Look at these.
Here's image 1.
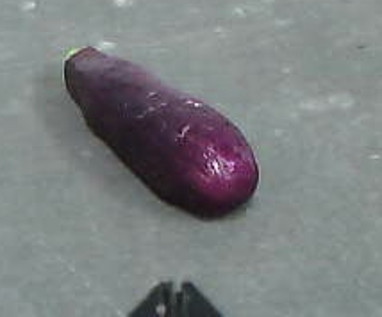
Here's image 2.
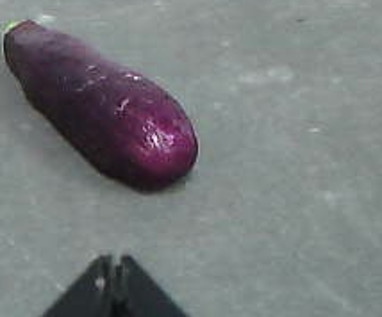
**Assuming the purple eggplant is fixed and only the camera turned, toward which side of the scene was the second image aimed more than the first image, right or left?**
right

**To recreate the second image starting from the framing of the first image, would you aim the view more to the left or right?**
right

